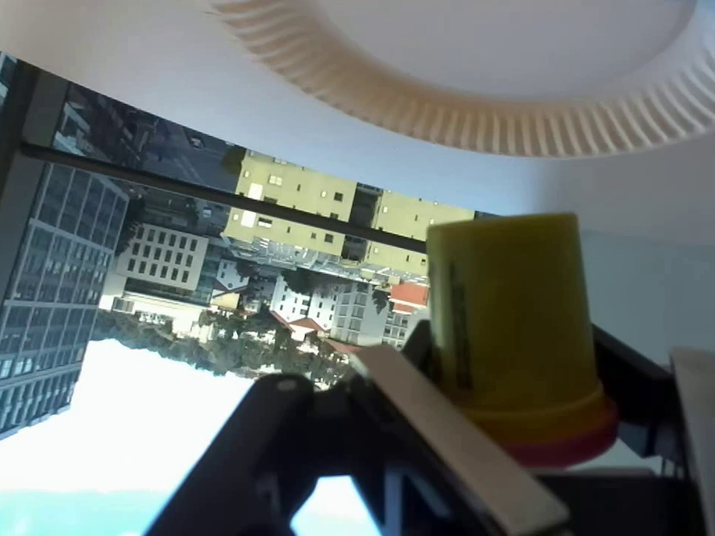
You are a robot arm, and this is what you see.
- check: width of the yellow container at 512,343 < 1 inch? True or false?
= false
